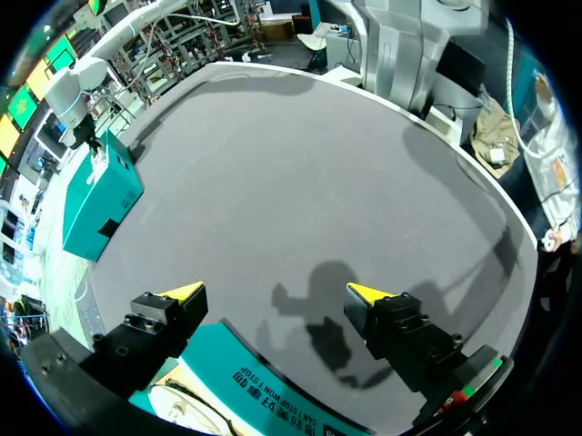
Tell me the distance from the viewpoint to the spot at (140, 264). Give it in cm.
The range from the camera to the spot at (140, 264) is 33.7 cm.
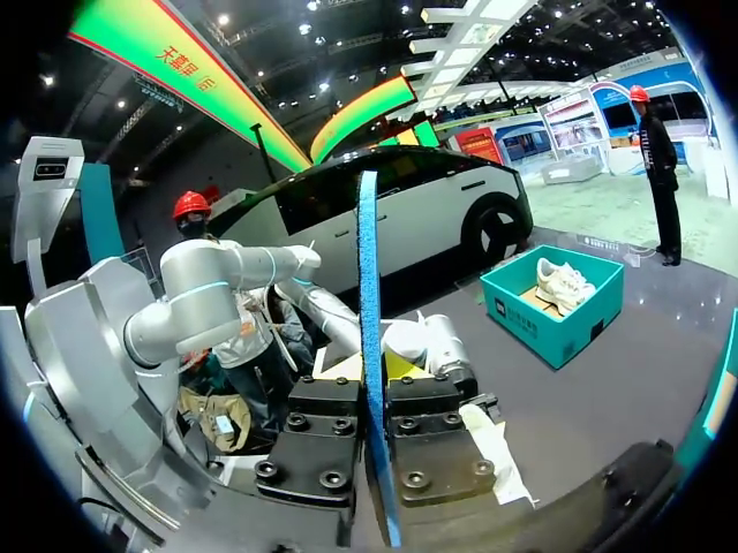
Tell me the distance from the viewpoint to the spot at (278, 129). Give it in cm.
The range from the camera to the spot at (278, 129) is 550.1 cm.
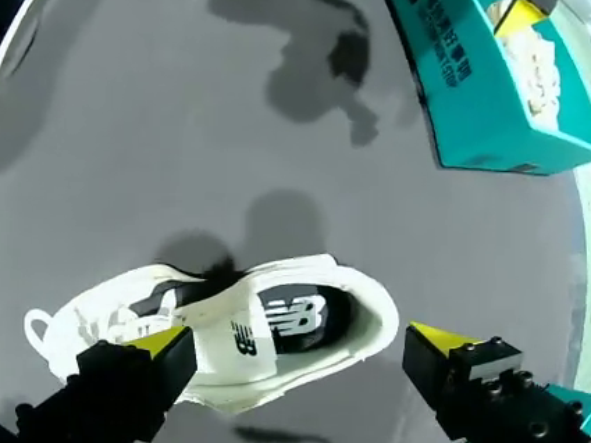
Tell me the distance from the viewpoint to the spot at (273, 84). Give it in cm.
The range from the camera to the spot at (273, 84) is 29.5 cm.
